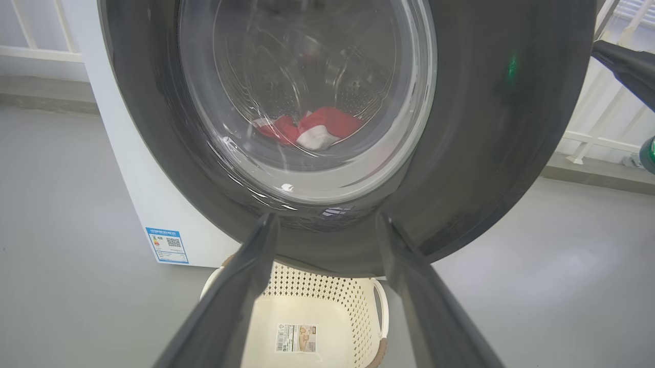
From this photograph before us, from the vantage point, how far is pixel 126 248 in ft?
2.087

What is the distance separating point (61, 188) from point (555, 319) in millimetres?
1538

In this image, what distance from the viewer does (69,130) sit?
1.031 m

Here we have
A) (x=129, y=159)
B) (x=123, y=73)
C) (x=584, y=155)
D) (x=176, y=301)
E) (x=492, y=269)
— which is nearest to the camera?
(x=123, y=73)

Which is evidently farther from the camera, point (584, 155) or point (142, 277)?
point (584, 155)

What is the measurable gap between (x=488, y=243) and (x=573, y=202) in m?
0.760

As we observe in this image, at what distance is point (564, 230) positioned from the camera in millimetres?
998

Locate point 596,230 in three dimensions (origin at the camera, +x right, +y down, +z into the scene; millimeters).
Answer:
(1173, 142, 1034)

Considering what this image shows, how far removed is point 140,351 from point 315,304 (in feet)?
1.169

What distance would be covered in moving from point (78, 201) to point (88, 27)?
0.682m

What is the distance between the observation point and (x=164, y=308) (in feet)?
1.744

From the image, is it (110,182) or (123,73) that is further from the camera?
(110,182)

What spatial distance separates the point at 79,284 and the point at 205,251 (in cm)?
30.1

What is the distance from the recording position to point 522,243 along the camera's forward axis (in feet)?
2.936

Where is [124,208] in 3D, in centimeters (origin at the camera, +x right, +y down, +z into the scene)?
(-62.3, 3.4, 74.0)

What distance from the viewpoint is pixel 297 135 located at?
478 mm

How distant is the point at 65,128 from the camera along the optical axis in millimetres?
1037

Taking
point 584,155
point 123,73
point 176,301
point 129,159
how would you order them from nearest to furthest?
point 123,73
point 129,159
point 176,301
point 584,155

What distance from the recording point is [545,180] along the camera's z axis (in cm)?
135.6

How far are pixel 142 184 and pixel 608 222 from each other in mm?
1781

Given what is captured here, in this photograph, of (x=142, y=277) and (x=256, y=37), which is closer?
(x=256, y=37)

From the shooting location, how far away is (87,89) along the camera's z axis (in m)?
1.109

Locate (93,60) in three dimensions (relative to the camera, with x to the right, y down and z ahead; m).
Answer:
(-0.320, -0.188, 0.319)
